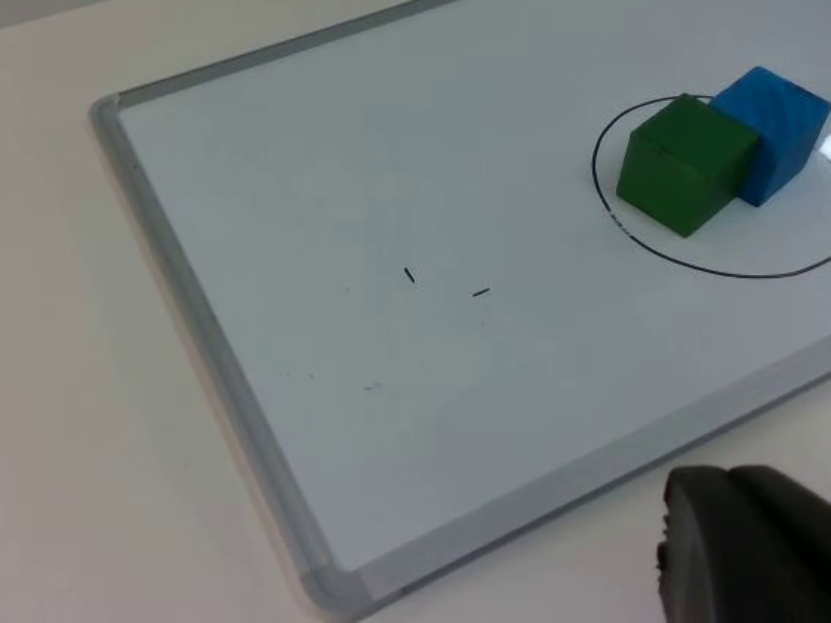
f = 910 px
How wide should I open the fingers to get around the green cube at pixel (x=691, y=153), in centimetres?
7.1 centimetres
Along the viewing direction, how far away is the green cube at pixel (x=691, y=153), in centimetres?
48.7 centimetres
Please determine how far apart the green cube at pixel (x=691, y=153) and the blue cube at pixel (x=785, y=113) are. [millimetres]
63 millimetres
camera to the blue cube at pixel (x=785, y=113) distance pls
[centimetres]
50.2 centimetres
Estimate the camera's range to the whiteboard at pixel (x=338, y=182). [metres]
0.559 metres
